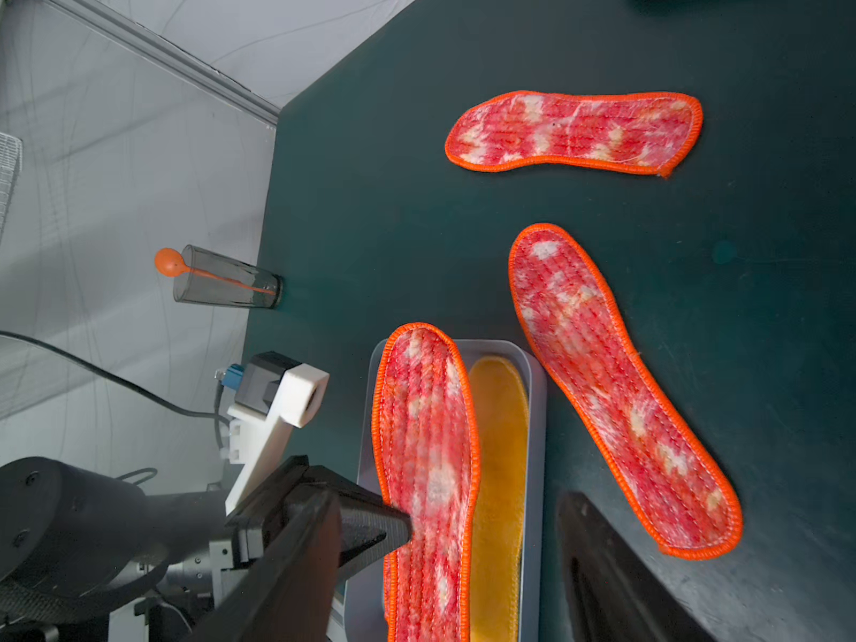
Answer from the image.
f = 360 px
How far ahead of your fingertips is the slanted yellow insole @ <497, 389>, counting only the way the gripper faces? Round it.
18 cm
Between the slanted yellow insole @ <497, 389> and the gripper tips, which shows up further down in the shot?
the gripper tips
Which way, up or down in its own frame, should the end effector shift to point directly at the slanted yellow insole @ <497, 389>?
down
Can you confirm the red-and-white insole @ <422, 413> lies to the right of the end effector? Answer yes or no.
no
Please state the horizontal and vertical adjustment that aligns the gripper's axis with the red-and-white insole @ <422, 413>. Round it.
1 cm to the left, 8 cm down
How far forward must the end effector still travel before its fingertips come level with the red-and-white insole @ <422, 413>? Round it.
13 cm
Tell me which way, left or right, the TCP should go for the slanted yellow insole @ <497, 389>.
right
